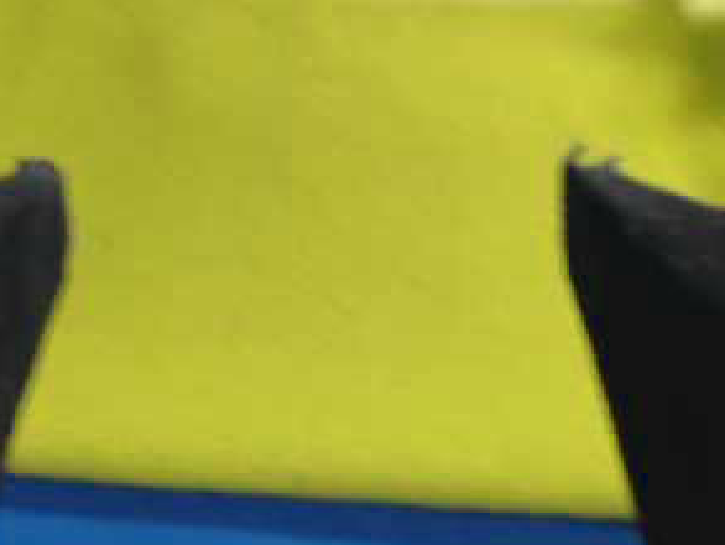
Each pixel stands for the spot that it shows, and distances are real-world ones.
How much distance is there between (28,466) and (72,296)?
41 millimetres

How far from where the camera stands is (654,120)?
377 millimetres

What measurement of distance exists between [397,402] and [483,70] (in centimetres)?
9.1

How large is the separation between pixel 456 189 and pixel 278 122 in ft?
0.152

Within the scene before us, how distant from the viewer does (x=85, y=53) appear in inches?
15.46

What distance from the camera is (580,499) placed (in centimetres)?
33.5

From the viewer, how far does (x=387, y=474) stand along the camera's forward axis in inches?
13.17

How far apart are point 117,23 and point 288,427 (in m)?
0.124

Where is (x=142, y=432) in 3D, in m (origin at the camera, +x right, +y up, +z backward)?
(-0.047, -0.034, -0.337)

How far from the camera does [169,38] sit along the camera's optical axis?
1.290ft

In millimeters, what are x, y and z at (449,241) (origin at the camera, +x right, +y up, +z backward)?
(20, 7, -358)

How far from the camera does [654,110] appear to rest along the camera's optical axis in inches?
14.91

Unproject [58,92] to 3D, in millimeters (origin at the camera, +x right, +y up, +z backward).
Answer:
(-75, 44, -386)

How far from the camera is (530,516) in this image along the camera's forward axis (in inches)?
13.50

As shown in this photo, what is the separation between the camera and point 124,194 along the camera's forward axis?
0.370m

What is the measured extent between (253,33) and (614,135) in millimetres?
92

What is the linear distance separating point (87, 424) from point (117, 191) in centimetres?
6.0

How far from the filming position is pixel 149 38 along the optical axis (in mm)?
394
